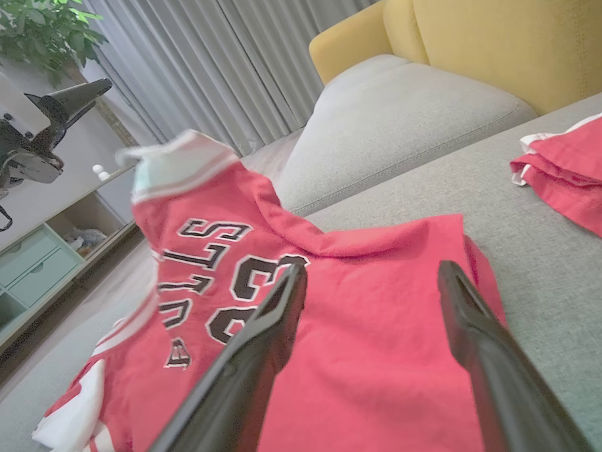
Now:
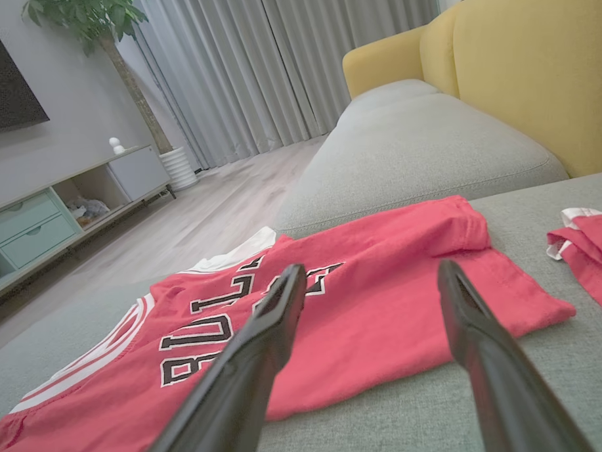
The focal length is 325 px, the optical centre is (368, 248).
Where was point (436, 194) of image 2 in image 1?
[415, 158]
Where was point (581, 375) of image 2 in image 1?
[546, 272]
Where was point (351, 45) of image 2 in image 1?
[316, 33]
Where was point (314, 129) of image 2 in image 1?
[293, 123]
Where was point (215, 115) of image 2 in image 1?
[192, 125]
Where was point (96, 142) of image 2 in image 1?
[80, 172]
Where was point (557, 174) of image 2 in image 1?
[527, 117]
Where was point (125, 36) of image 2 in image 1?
[88, 61]
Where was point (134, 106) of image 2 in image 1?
[111, 129]
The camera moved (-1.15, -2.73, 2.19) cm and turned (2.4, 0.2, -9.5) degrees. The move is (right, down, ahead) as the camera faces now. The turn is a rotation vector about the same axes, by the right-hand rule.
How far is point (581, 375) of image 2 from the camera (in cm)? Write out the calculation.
In image 1: (546, 272)
Lens distortion: small
Corrected for the turn = (546, 272) rotated by (-2.4, -0.2, 9.5) degrees = (538, 315)
Disparity in y = 315 − 375 = -60 px
Pixels from centre = 315 − 248 = 67 px
Depth = (focal length × move down − pixels from centre × move ahead) ÷ disparity = (325 × (-2.73) − 67 × 2.19) ÷ (-60) = (-887.25 − 146.73) ÷ (-60) = -1033.98 ÷ (-60) = 17.2 cm
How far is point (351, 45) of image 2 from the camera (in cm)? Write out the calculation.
In image 1: (316, 33)
Lens distortion: small
Corrected for the turn = (316, 33) rotated by (-2.4, -0.2, 9.5) degrees = (350, 46)
Disparity in x = 350 − 351 = -1 px, too small to triangulate
Estimated depth ≈ 318.0 cm
